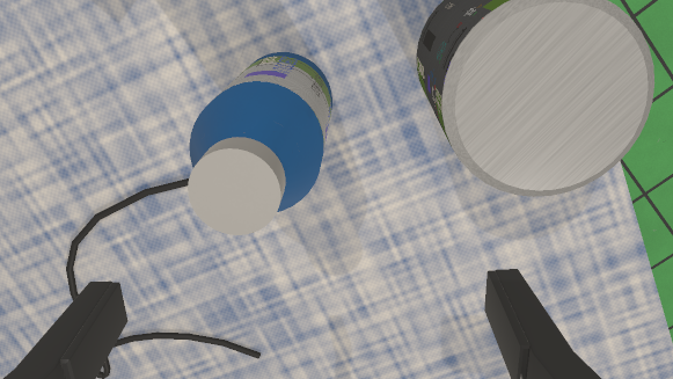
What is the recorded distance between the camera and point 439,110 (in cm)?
21.7

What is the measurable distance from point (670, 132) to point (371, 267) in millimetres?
182

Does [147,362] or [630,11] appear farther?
[147,362]

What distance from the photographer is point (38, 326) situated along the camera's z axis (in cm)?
37.6

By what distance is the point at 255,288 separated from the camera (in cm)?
36.0

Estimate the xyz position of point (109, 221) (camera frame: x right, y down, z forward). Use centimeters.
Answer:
(-13.3, 1.9, 34.7)

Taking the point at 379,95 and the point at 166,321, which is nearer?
the point at 379,95

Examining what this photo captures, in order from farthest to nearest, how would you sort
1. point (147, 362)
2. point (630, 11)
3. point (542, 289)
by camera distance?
point (147, 362), point (542, 289), point (630, 11)

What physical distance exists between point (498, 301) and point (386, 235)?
230 mm

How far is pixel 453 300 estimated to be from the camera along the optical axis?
14.10 inches

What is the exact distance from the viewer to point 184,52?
1.019 ft

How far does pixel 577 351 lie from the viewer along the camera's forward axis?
368 millimetres

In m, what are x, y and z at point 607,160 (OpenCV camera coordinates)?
(0.097, -0.010, 0.209)

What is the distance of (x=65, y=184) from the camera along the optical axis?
340 millimetres

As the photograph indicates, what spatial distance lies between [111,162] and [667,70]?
305mm

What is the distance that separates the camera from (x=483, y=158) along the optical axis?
0.690ft

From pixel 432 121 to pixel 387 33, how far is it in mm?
53
